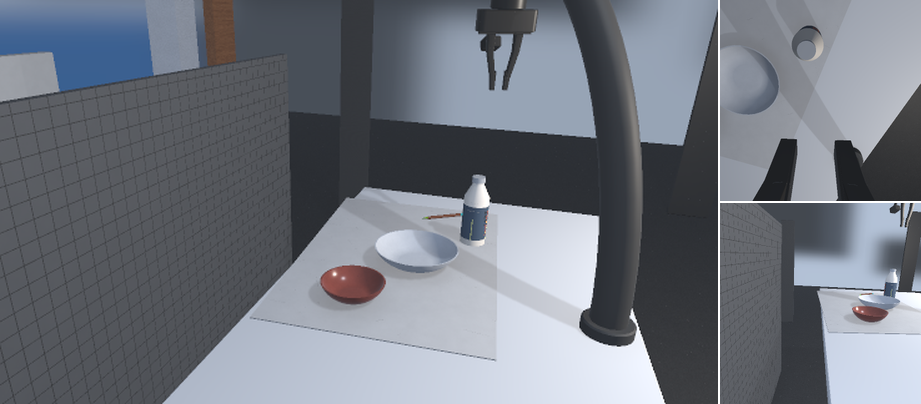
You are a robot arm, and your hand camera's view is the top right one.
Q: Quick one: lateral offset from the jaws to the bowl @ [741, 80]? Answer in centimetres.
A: left: 20.0 centimetres
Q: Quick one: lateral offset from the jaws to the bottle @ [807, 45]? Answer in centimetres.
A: left: 1.6 centimetres
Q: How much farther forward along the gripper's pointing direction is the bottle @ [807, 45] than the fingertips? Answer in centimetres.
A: 20.1 centimetres
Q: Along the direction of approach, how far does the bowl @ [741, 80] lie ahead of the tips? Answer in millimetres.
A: 350 millimetres
